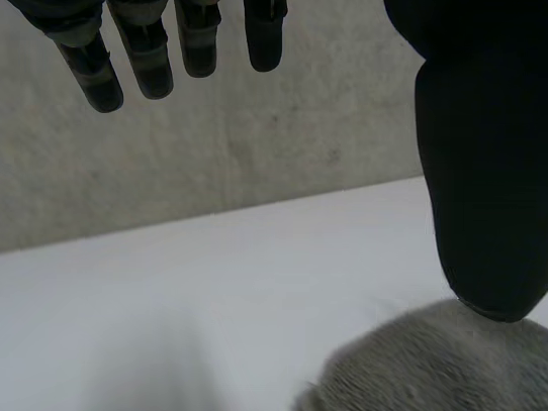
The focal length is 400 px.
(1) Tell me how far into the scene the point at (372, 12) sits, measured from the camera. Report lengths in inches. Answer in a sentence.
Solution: The range from the camera to the point at (372, 12) is 27.7 in.
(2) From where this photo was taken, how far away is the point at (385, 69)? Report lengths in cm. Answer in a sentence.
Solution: The point at (385, 69) appears at a camera distance of 74.4 cm.
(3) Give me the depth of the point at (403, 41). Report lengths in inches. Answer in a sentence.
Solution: The point at (403, 41) lies at roughly 29.3 in from the camera.
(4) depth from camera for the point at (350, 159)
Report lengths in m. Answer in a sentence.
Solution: The point at (350, 159) has a depth from the camera of 0.775 m.
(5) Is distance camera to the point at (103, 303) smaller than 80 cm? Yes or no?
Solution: yes
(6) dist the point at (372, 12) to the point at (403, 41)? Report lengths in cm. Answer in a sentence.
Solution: distance from the point at (372, 12) to the point at (403, 41) is roughly 8.6 cm
